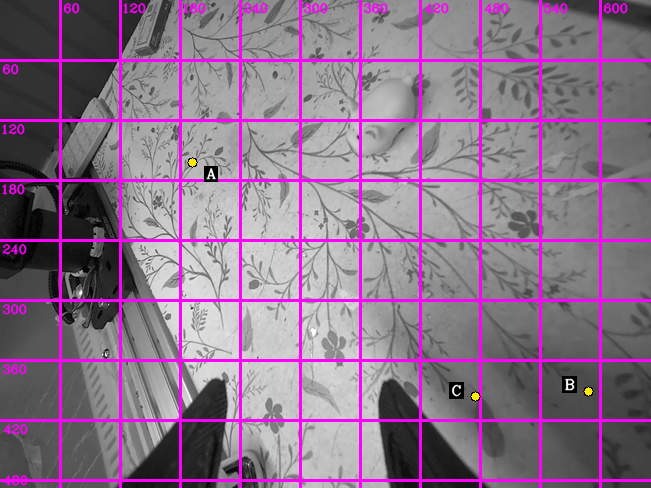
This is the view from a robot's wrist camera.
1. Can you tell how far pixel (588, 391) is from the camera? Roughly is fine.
0.13 m
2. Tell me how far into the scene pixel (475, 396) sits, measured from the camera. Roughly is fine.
0.14 m
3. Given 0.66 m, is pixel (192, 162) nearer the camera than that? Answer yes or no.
Yes
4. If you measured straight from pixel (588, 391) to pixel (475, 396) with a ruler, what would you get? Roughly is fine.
0.04 m
